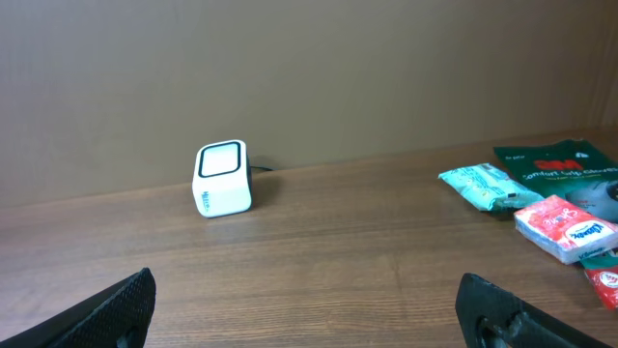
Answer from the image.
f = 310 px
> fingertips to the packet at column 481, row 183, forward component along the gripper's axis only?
305 mm.
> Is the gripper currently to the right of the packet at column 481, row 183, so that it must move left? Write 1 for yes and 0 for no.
0
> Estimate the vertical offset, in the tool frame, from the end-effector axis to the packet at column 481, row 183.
115 mm down.
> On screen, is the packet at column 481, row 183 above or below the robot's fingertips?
Above.
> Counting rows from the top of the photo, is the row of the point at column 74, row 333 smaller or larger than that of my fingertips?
Larger.
